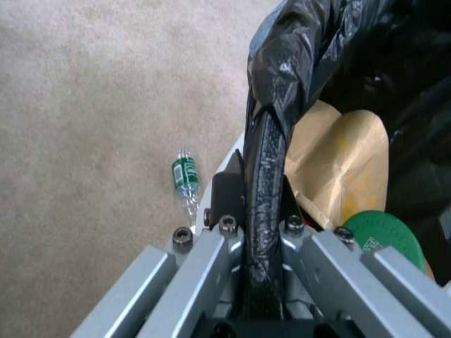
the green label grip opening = 58 millimetres
